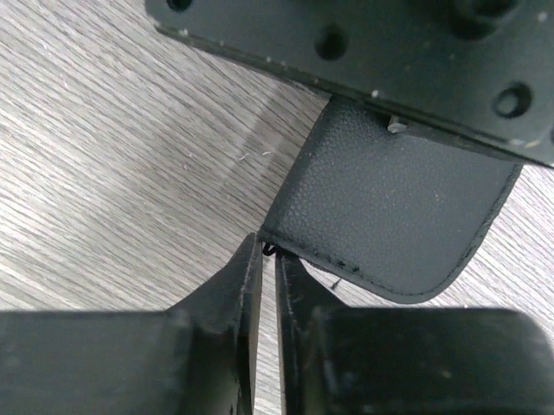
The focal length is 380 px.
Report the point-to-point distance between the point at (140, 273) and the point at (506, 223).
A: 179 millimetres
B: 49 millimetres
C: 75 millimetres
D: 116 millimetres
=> A
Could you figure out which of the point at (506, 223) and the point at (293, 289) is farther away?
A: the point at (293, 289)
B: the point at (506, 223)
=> B
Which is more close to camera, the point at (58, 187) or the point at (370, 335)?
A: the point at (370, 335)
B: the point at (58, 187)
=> A
